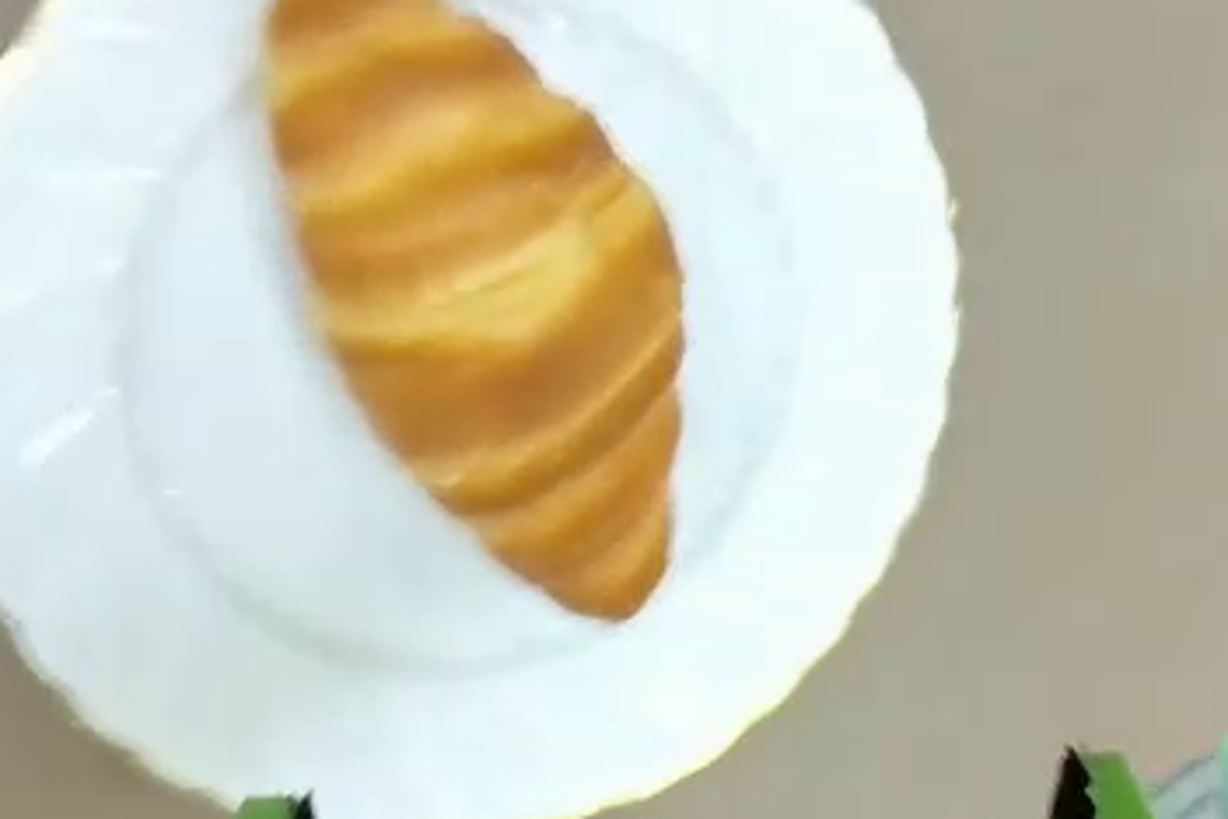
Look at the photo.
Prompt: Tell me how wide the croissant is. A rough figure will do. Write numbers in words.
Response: Seven centimetres

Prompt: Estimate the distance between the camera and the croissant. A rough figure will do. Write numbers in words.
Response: Twenty-two centimetres

